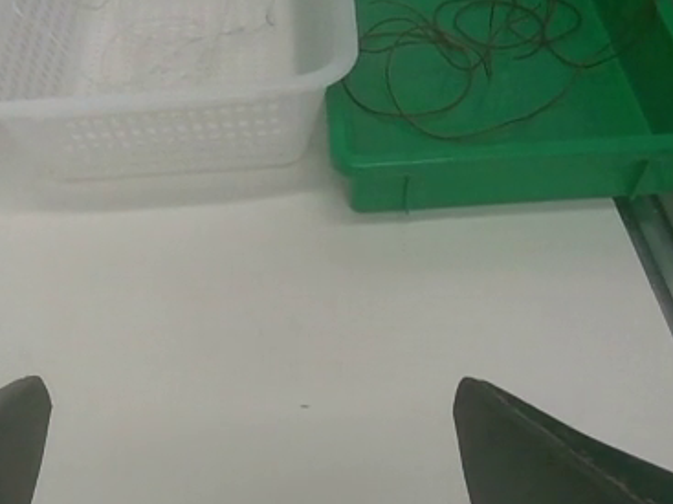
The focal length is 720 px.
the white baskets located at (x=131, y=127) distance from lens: 0.46 meters.
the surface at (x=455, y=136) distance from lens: 0.55 meters.
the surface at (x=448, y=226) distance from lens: 0.50 meters.
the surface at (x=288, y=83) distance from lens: 0.44 meters.
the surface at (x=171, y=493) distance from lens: 0.38 meters.
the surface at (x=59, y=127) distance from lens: 0.45 meters.
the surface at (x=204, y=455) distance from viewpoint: 0.39 meters.
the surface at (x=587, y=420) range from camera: 0.41 meters.
